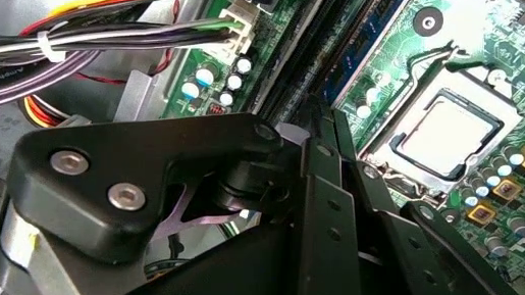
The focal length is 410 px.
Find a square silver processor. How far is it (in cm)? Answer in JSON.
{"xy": [452, 121], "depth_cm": 18.1}
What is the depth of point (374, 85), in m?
0.179
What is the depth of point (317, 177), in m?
0.104
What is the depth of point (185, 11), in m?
0.171
